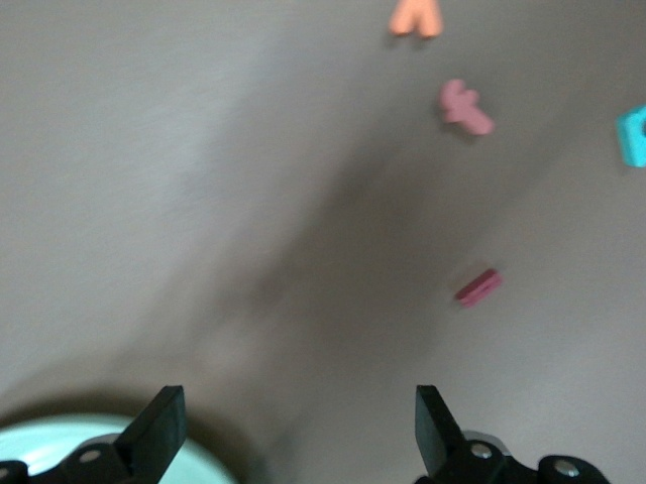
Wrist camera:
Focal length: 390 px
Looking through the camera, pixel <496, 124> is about 212 millimetres away.
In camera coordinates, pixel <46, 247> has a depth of 200 millimetres.
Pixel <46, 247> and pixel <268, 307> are 119 millimetres apart.
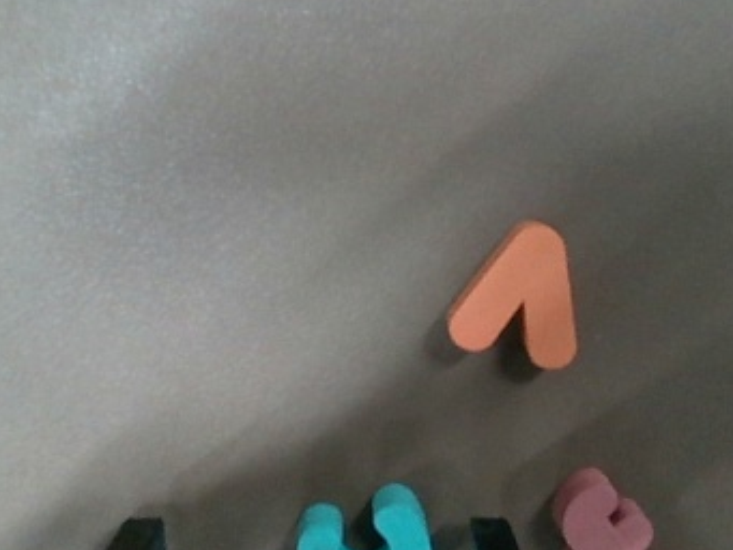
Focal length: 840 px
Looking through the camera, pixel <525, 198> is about 148 millimetres away.
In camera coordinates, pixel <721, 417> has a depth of 157 millimetres.
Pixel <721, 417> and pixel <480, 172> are 65 millimetres apart.
